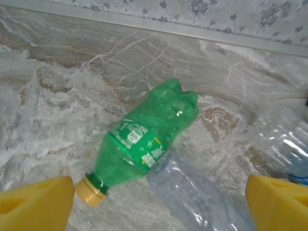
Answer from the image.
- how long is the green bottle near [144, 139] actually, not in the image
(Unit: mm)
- 152 mm
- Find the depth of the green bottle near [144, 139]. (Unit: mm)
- 183 mm
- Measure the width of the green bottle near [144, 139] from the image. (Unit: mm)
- 57 mm
